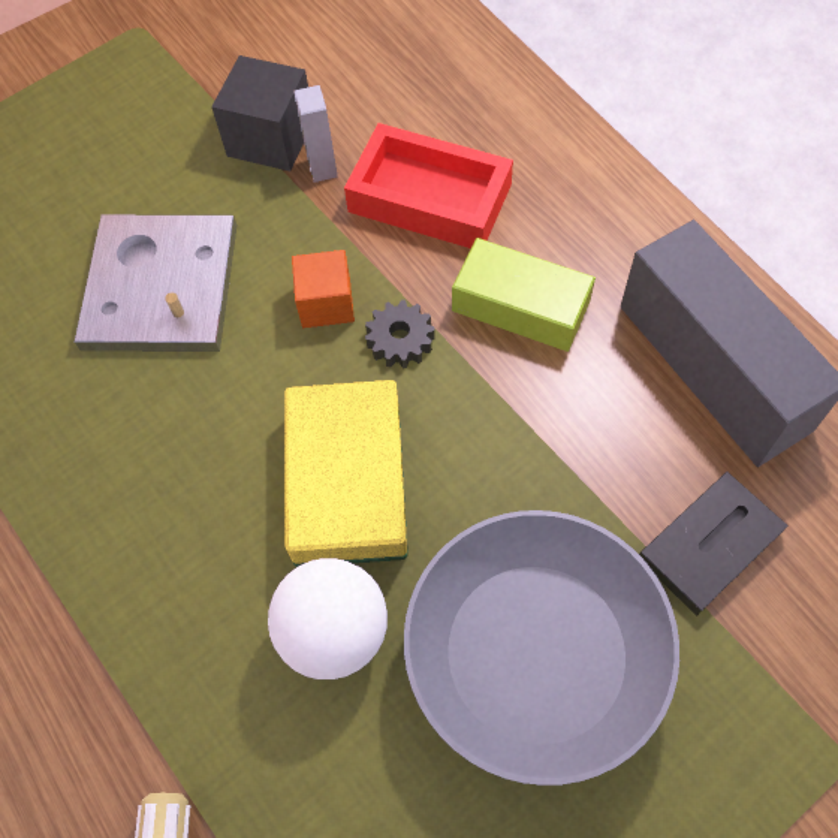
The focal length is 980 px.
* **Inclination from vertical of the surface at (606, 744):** 37°
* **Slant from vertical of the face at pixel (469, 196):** 90°
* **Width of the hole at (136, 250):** 1.0 inches
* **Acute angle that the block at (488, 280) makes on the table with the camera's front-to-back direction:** 62°
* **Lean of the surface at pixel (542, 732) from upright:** 90°
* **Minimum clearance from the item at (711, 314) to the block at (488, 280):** 0.7 inches
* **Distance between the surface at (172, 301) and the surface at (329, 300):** 3.6 inches
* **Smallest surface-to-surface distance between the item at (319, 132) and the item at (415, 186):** 0.7 inches
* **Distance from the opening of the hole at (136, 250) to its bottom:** 0.3 inches
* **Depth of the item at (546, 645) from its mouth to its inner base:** 1.1 inches
